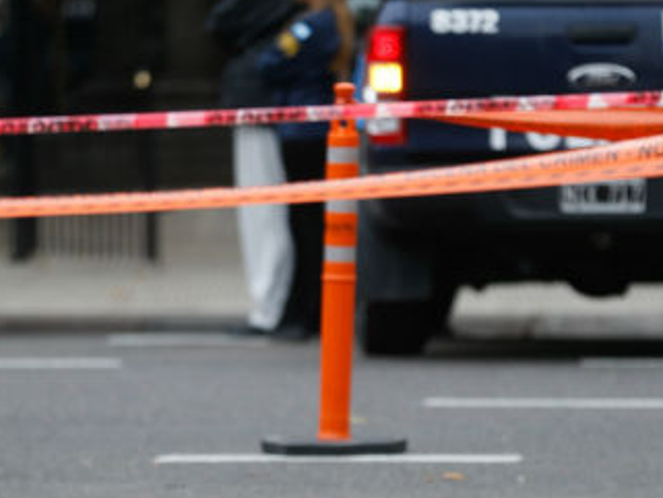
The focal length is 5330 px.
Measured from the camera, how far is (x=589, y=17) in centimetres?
2108

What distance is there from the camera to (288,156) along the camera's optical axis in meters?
24.7

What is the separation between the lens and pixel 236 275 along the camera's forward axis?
3026 centimetres

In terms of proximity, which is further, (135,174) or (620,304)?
(135,174)

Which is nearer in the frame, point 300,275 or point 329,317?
point 329,317

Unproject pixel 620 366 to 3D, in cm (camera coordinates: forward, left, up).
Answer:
(2213, -120, -49)

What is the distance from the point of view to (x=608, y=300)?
27647 mm

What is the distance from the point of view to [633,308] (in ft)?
88.0

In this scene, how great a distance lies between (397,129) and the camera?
21189mm

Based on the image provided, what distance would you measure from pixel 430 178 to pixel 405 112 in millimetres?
968

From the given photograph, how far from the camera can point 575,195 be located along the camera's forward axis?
2093 cm

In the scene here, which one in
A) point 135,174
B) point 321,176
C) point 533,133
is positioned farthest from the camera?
point 135,174

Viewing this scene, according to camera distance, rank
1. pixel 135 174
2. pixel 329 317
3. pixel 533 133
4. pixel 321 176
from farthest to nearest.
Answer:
pixel 135 174 → pixel 321 176 → pixel 533 133 → pixel 329 317

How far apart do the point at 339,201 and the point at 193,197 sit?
493mm

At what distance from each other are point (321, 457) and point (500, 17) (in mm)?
4532

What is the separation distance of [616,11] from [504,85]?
1.79ft

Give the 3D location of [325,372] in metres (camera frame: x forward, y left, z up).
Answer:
(16.42, 0.02, -0.38)

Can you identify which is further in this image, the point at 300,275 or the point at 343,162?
the point at 300,275

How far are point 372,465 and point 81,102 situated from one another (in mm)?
19150

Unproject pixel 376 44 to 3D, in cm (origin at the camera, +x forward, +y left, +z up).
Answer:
(2116, -18, 81)

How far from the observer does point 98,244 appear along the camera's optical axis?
32.4 metres

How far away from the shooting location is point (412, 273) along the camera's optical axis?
21876mm

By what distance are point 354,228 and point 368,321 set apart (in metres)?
5.81
